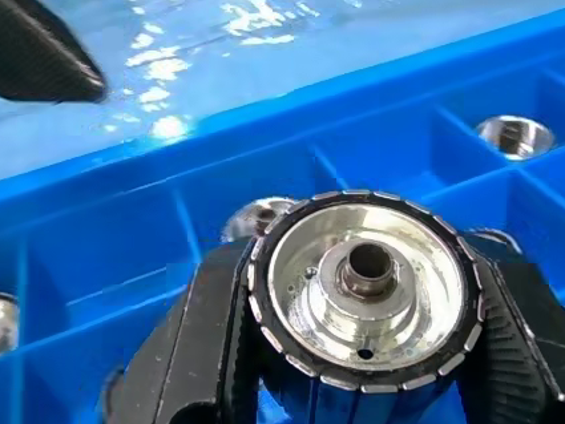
How far away does the spot at pixel (301,124) sit from the point where this was shot? Reply in plain English.
The camera depth at the spot at pixel (301,124) is 18 centimetres.

How far away does the spot at pixel (444,238) sit from the point where this was shot? Reply in plain English.
The camera depth at the spot at pixel (444,238) is 8 centimetres.

How far away does the spot at pixel (448,81) sit from the point where this was shot? Reply in plain English.
The camera depth at the spot at pixel (448,81) is 19 centimetres.

How far away does the spot at pixel (136,153) sit from the point where this was shot? Reply in plain English.
The camera depth at the spot at pixel (136,153) is 17 centimetres.

How far away does the spot at pixel (561,218) sit from the point where this was shot? Reply in plain English.
The camera depth at the spot at pixel (561,218) is 16 centimetres.

How far away does the spot at pixel (446,374) sit from the point where this was shot? Reply in plain English.
The camera depth at the spot at pixel (446,374) is 7 centimetres.

How far from the camera would you say the spot at pixel (488,408) is? Reply in plain English.
The distance between the lens and the spot at pixel (488,408) is 7 centimetres.

